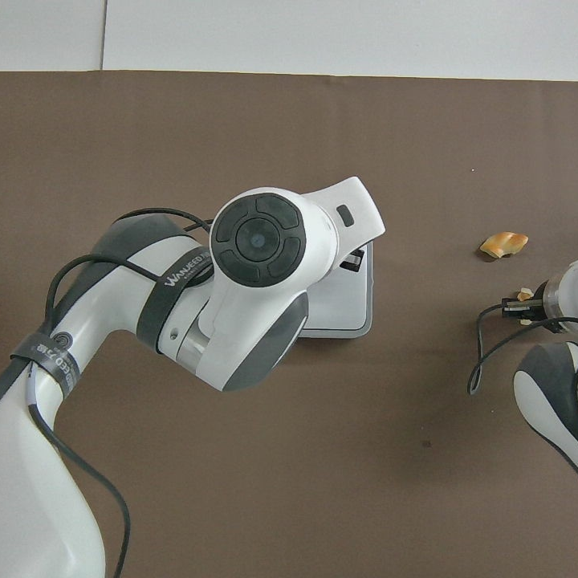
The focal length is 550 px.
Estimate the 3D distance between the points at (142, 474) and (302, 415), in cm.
25.8
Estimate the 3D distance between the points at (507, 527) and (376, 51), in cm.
79.5
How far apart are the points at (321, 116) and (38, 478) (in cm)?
72.7
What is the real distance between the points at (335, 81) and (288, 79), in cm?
8.0
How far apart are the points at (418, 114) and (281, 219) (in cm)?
60.1
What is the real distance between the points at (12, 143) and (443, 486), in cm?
88.8
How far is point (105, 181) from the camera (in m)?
0.893
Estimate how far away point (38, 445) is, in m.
0.369
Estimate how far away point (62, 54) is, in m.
0.935
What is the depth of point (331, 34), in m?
0.942
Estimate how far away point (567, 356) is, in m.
0.546
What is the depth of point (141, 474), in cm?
83.8
